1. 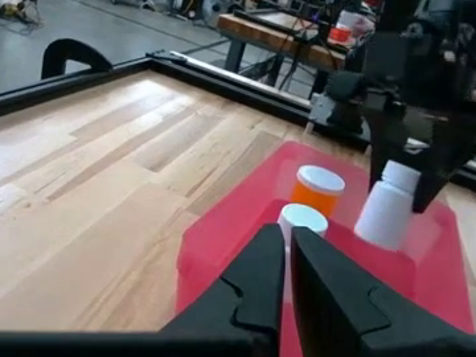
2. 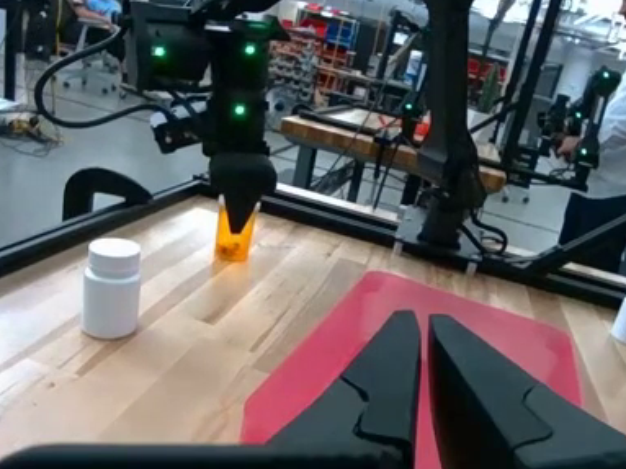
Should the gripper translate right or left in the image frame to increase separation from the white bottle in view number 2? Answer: right
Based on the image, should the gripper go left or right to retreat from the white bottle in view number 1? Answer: left
